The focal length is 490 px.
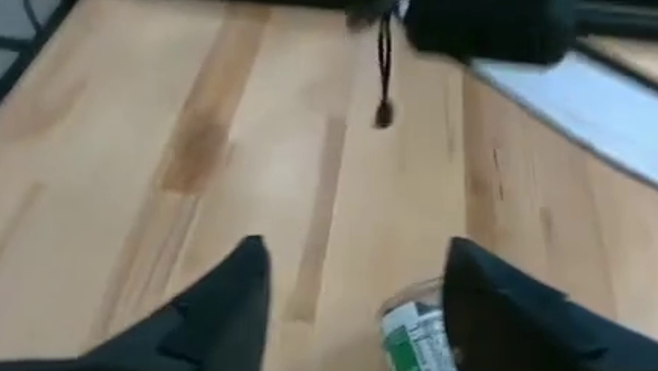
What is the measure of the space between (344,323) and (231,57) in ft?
0.880

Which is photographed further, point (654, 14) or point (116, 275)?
point (654, 14)

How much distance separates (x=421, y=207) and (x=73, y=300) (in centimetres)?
24.0

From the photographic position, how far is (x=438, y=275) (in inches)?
12.81

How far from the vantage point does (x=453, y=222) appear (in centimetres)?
35.0

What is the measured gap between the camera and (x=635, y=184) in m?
0.373

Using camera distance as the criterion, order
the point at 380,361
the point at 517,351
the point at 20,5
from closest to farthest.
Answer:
the point at 517,351 → the point at 380,361 → the point at 20,5

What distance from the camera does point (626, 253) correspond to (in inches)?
13.31

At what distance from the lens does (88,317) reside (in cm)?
30.3

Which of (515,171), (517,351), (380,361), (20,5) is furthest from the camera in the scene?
(20,5)

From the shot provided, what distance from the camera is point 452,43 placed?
7.62 inches

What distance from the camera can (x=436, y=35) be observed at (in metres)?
0.194

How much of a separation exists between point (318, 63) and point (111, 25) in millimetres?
211

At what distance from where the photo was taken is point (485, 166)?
38.1 cm

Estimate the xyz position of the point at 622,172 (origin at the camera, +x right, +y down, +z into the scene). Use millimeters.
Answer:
(224, -10, 380)

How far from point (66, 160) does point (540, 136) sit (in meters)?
0.375

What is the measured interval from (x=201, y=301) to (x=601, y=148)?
15.57 inches

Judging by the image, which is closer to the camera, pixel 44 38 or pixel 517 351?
pixel 517 351

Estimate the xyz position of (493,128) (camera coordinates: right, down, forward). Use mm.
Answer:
(134, -47, 405)

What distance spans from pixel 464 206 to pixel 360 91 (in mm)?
137

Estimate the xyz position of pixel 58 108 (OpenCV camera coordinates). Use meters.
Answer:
(-0.228, -0.065, 0.408)

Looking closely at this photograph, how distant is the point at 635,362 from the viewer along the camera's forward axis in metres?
0.059
